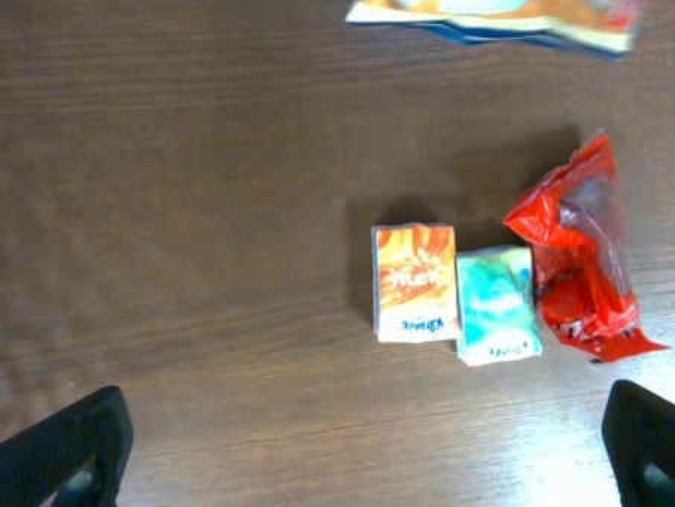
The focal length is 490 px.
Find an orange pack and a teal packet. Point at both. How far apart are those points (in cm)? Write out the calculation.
Orange pack: pixel (414, 246), depth ≈ 30.9 cm
Teal packet: pixel (493, 270), depth ≈ 31.6 cm
Difference in the image plane ≈ 5.5 cm
Depth difference = 31.6 - 30.9 = 0.7 cm
Straight-line distance = sqrt(difference in the image plane^2 + depth difference^2) = sqrt(5.5^2 + 0.7^2) = 5.5 cm
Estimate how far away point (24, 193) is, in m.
0.314
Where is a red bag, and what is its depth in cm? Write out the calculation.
Location: (566, 218)
Edges: (554, 170), (606, 361)
Size in the image = sqrt((606 - 554)^2 + (361 - 170)^2) = 198 px
Physical size ≈ 13.3 cm
Depth = focal length * physical size / size in the image = 490 * 13.3 / 198 = 32.9 cm
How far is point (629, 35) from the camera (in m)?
0.350
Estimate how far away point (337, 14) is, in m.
0.329
